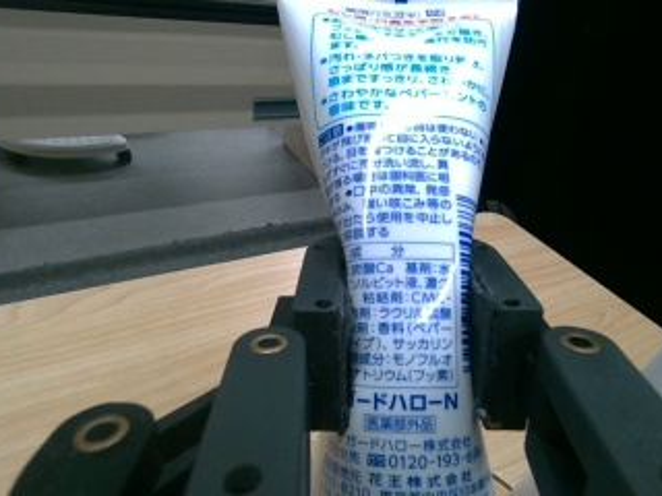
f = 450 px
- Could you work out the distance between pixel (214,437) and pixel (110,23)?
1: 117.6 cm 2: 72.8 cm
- 1
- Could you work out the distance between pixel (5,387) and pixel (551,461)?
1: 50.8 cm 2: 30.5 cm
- 2
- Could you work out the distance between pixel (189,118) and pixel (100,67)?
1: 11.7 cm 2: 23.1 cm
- 2
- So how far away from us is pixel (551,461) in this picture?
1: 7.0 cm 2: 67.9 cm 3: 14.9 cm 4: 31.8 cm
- 1
